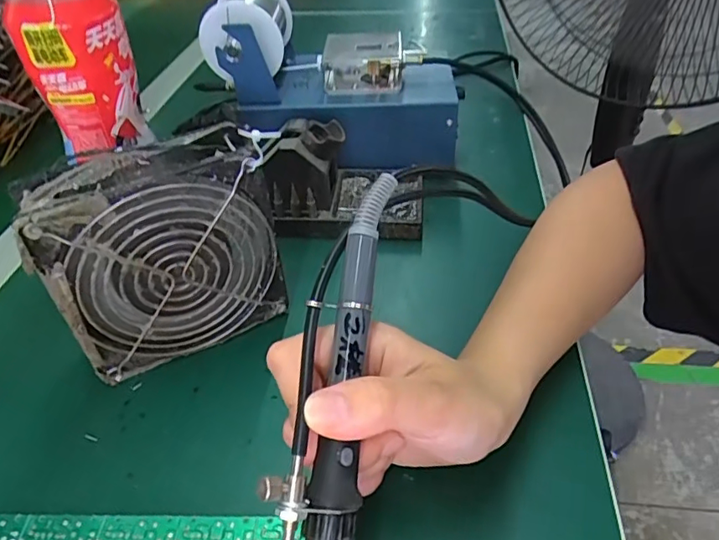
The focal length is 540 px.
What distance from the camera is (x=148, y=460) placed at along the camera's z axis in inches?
11.09

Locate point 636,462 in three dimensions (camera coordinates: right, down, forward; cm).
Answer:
(54.4, 37.8, 105.5)

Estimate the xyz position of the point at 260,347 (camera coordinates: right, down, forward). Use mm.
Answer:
(-63, 49, 340)

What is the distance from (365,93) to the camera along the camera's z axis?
0.444 metres

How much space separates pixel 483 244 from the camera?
0.408m

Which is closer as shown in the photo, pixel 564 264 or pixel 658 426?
pixel 564 264

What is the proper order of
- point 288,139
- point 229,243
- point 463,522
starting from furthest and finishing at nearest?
point 288,139, point 229,243, point 463,522

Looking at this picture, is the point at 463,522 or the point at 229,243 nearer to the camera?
the point at 463,522

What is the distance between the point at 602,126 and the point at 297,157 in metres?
0.505

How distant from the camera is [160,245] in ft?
0.923

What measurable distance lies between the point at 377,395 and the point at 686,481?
3.591 ft

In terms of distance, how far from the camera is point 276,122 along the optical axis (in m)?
0.446

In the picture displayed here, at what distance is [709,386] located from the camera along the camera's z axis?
1.180 m

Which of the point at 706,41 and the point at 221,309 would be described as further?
the point at 706,41

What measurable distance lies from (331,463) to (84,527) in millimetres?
131

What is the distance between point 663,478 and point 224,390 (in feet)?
3.378

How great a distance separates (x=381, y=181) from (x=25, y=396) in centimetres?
24.5

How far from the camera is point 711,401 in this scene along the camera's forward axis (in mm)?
1154

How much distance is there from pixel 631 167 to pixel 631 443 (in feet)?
3.101

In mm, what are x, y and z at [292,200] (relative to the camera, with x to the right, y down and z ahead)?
(-50, -52, 403)

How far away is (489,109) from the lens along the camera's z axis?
55.3cm

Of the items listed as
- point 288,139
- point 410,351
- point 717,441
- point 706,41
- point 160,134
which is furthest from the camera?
point 717,441

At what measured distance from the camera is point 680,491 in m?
1.012
